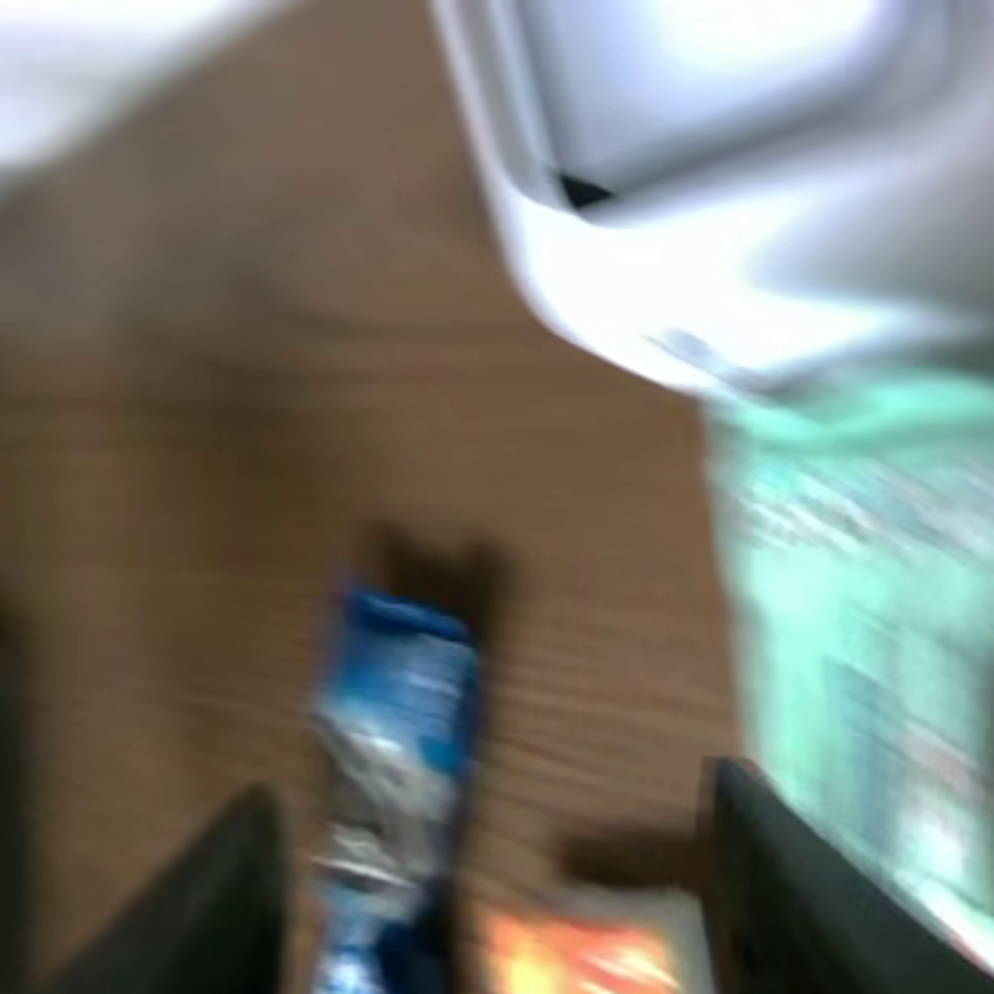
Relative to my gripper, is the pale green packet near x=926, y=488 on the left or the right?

right

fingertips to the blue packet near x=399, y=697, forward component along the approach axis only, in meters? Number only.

0.135

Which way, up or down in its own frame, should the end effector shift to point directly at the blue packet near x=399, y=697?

down

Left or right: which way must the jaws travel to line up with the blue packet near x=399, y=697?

left

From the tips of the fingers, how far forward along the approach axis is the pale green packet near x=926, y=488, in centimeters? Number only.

7.4

